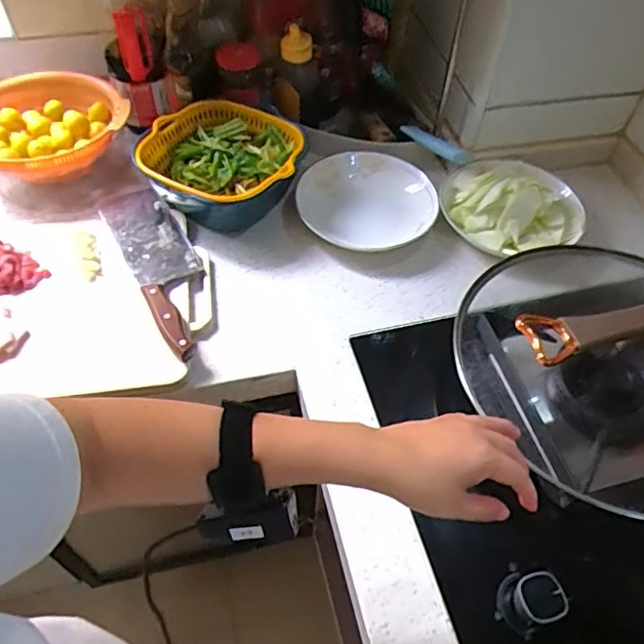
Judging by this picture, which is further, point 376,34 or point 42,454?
point 376,34

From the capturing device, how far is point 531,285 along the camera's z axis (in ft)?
2.38

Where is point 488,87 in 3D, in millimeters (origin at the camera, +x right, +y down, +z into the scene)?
(226, -318, 798)

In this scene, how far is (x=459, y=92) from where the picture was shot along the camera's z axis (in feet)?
2.62

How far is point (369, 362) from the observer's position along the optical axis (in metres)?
1.23

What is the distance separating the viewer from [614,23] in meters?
0.77

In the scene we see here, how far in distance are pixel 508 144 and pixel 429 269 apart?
25.2 cm

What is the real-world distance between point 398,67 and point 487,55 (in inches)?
7.73

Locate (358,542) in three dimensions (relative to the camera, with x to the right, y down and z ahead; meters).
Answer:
(0.035, 0.215, 0.571)

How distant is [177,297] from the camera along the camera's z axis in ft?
2.38

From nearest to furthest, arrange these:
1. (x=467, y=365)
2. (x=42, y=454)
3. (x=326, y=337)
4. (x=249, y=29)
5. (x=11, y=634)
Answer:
(x=11, y=634), (x=42, y=454), (x=467, y=365), (x=326, y=337), (x=249, y=29)

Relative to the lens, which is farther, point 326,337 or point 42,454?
point 326,337

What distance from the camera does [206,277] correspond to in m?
0.74

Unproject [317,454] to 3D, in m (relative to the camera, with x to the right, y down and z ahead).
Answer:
(-0.003, 0.087, 0.387)

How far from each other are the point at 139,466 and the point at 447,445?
20.9 centimetres

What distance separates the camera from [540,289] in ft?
2.39

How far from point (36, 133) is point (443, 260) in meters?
0.61

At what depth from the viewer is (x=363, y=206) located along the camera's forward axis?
0.81 m

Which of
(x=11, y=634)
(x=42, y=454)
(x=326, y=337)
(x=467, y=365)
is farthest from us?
(x=326, y=337)

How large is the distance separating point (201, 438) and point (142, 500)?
58 millimetres

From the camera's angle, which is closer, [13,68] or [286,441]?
[286,441]

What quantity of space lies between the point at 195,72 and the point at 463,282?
0.47 metres

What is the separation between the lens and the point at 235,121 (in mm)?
826
